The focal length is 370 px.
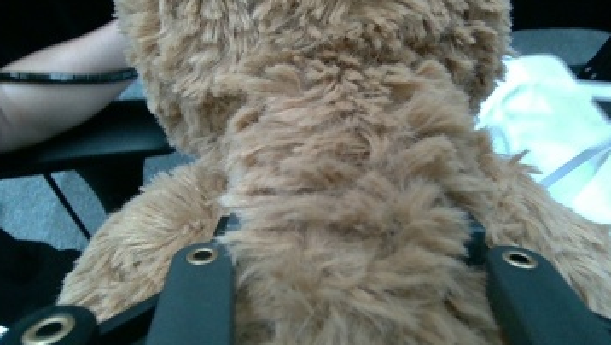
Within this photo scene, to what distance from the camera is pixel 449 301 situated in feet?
0.231

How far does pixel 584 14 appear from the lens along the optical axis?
128.9cm

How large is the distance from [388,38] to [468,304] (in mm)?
59

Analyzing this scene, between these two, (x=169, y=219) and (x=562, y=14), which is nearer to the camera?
(x=169, y=219)

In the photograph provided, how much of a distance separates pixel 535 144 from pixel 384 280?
522mm

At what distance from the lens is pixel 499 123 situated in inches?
20.39

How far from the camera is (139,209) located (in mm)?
102

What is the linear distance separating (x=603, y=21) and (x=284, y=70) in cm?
172.3

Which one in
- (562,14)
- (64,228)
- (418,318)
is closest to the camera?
(418,318)

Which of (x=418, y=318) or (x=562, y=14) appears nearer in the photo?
(x=418, y=318)

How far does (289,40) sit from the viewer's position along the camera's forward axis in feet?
0.289

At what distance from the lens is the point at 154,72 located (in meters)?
0.103

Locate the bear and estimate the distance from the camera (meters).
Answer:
(325, 219), 0.076 meters

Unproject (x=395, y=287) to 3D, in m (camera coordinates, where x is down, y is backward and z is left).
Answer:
(0.021, -0.070, -0.017)

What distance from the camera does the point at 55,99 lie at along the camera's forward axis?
0.401 meters

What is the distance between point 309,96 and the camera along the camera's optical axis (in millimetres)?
87

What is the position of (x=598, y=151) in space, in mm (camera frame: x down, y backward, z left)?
(-28, -489, -386)

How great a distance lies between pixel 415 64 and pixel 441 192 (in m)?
0.033
